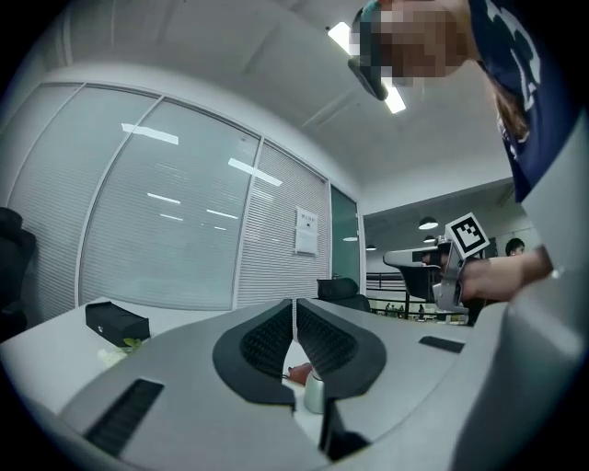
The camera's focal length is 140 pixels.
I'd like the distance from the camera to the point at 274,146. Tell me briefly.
That's 1352 mm.
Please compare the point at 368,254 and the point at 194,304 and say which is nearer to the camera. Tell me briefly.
It's the point at 194,304.
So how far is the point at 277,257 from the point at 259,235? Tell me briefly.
The distance is about 251 mm.
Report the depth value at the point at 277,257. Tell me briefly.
Approximately 1186 mm.
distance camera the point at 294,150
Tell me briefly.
Looks like 1553 mm.
